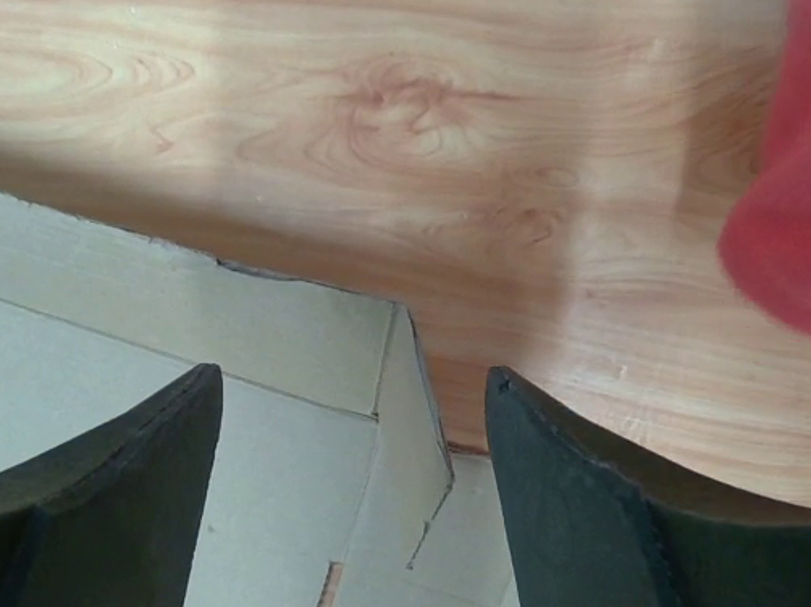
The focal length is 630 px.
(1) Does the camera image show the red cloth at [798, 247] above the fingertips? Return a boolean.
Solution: True
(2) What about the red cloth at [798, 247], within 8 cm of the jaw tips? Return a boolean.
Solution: False
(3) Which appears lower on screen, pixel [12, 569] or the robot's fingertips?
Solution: Pixel [12, 569]
